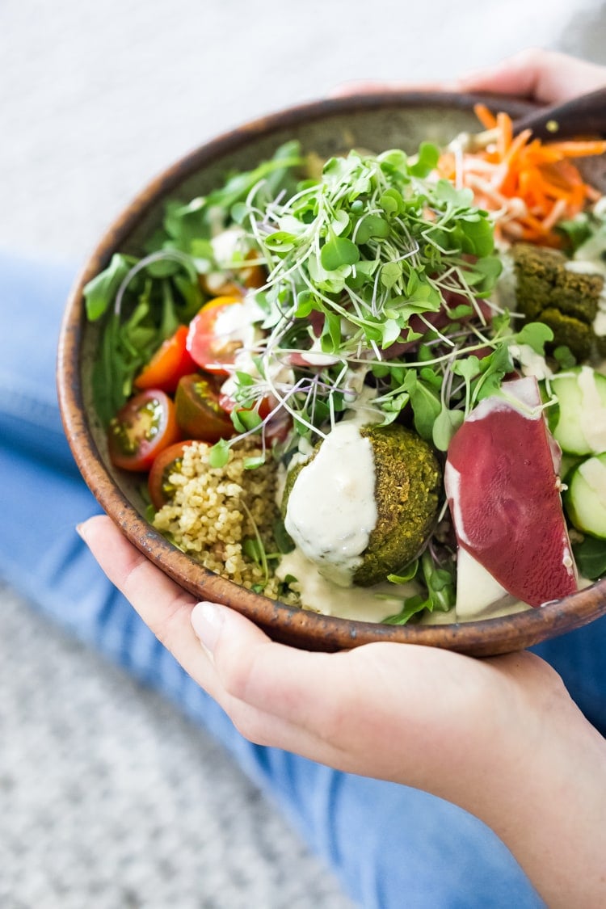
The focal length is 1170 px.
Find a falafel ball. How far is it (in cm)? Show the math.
Position in the image: (394, 500)
Edges: (381, 580), (403, 427)
Size in the image = √((403 - 381)² + (580 - 427)²) = 155 px
Physical size ≈ 4.7 cm
Depth = focal length × physical size / size in the image = 1170 × 4.7 / 155 = 35.5 cm
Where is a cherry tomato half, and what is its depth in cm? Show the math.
Position in the image: (141, 430)
Edges: (117, 466), (166, 394)
Size in the image = √((166 - 117)² + (466 - 394)²) = 87 px
Physical size ≈ 3.0 cm
Depth = focal length × physical size / size in the image = 1170 × 3.0 / 87 = 40.3 cm
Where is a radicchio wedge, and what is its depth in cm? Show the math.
Position in the image: (511, 495)
Edges: (491, 397), (533, 604)
Size in the image = √((533 - 491)² + (604 - 397)²) = 211 px
Physical size ≈ 6.5 cm
Depth = focal length × physical size / size in the image = 1170 × 6.5 / 211 = 36.0 cm
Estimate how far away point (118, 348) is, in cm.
42.4
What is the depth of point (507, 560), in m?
0.354
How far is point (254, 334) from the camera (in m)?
0.396
